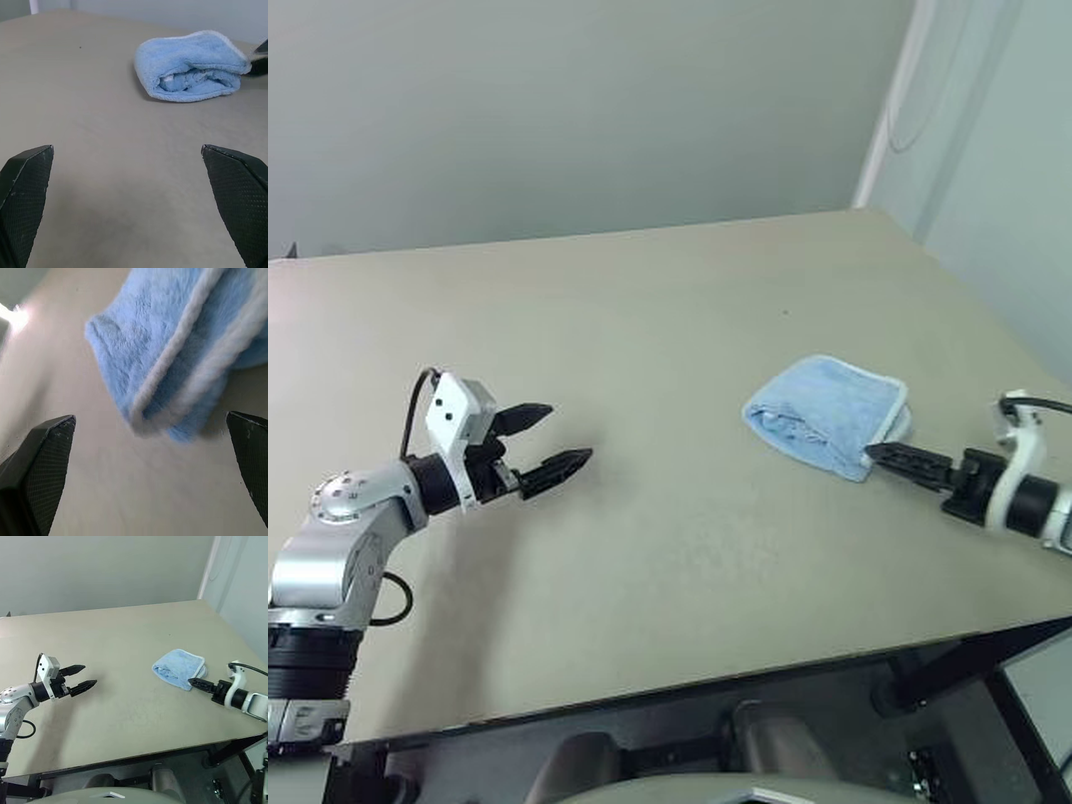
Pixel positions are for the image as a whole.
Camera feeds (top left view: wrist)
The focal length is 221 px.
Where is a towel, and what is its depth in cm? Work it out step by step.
Position in the image: (190, 66)
Edge pixels: (137, 75), (247, 58)
Size in pixels = √((247 - 137)² + (75 - 58)²) = 111 px
True size ≈ 14.9 cm
Distance from the camera = focal length · true size / size in pixels = 221 · 14.9 / 111 = 29.7 cm
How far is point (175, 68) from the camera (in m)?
0.285
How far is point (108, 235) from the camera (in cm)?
15.5
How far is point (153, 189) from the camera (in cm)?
18.9
